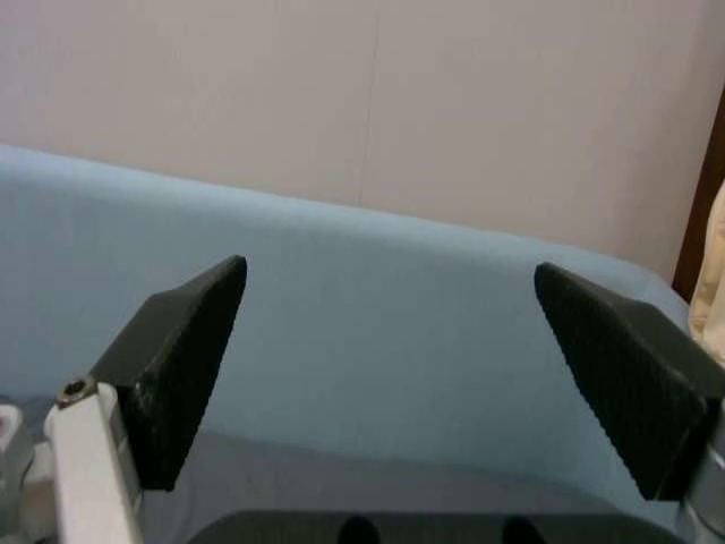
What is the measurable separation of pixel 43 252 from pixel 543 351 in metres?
0.556

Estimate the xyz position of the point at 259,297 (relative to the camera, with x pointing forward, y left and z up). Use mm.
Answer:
(403, 107, -19)

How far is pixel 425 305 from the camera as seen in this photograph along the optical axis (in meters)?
0.401

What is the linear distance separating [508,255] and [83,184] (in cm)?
47.0

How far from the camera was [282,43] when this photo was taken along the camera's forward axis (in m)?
0.595

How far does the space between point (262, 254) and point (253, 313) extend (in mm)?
51

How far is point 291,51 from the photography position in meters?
0.596

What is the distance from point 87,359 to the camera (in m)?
0.407

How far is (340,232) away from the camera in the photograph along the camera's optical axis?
1.311ft

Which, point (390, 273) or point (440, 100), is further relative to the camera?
point (440, 100)

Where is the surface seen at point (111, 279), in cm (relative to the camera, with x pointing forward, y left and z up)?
(39.8, 26.8, -0.4)

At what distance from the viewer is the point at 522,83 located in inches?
24.57

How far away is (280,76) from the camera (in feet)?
1.970

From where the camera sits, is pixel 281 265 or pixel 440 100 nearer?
pixel 281 265

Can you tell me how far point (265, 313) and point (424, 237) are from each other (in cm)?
18.6

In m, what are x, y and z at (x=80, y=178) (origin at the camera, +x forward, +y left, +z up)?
(0.401, 0.305, 0.080)

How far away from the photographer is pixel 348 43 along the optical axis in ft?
1.964

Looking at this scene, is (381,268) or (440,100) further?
(440,100)

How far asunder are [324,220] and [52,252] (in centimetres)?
29.7

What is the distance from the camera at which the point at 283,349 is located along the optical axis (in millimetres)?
425

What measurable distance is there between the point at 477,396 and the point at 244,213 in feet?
1.016
